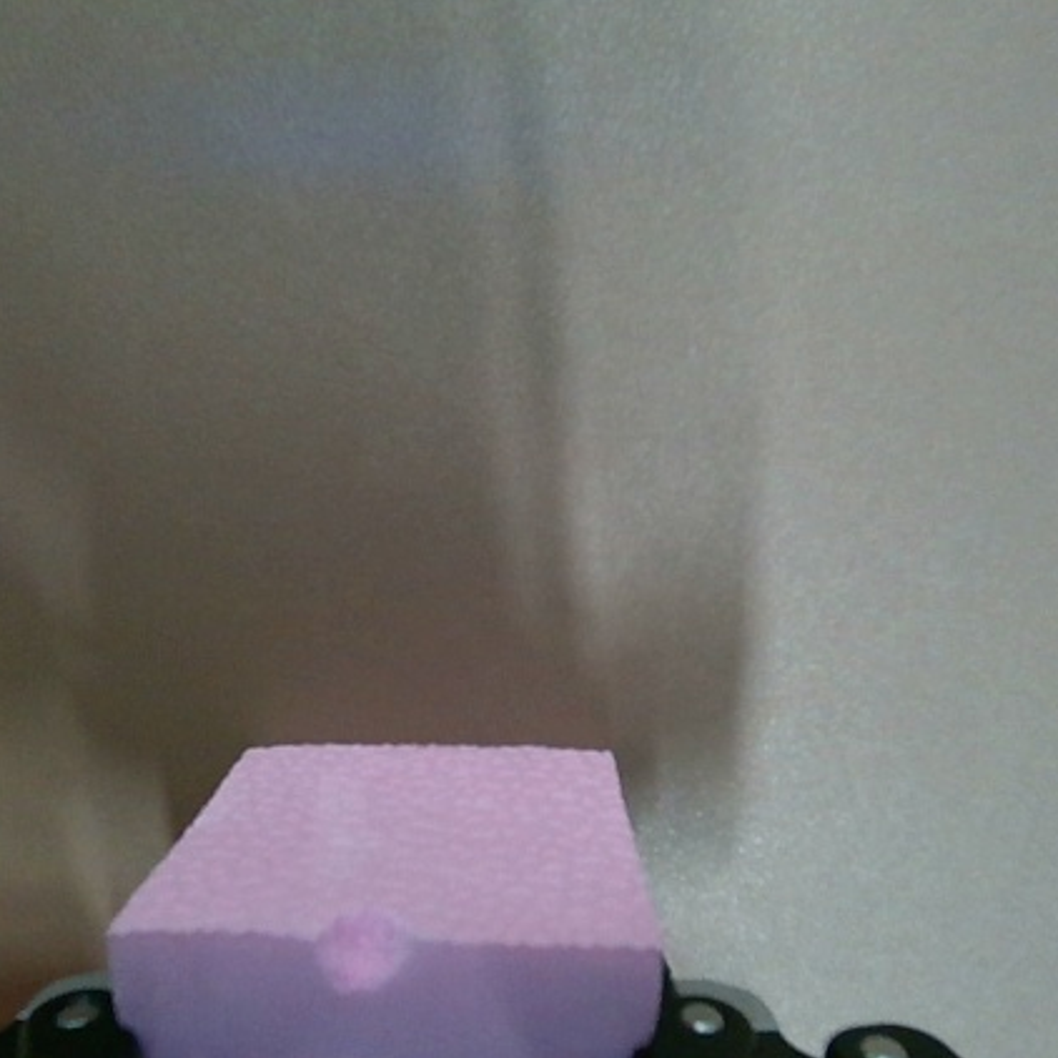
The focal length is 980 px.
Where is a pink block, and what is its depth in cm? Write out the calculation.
Position in the image: (387, 968)
Endpoints: (111, 963), (660, 963)
Apparent size = 660 - 111 = 549 px
Physical size ≈ 5.9 cm
Distance from the camera = focal length × physical size / apparent size = 980 × 5.9 / 549 = 10.5 cm
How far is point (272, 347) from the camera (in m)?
0.146
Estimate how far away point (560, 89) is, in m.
0.136
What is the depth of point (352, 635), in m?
0.156
